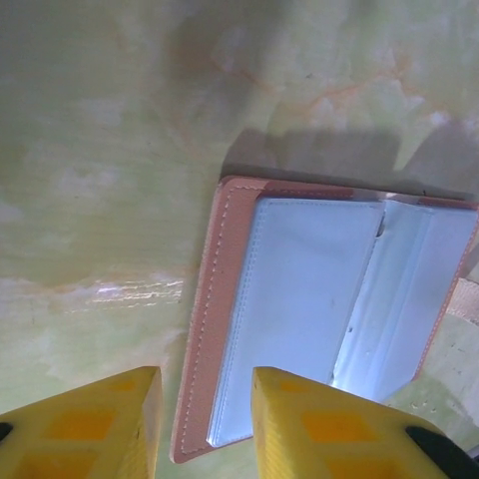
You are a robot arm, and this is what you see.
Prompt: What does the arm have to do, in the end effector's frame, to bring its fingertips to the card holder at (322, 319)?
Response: 44 mm right; 26 mm down; 46 mm forward.

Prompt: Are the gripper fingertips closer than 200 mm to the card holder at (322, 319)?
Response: Yep.

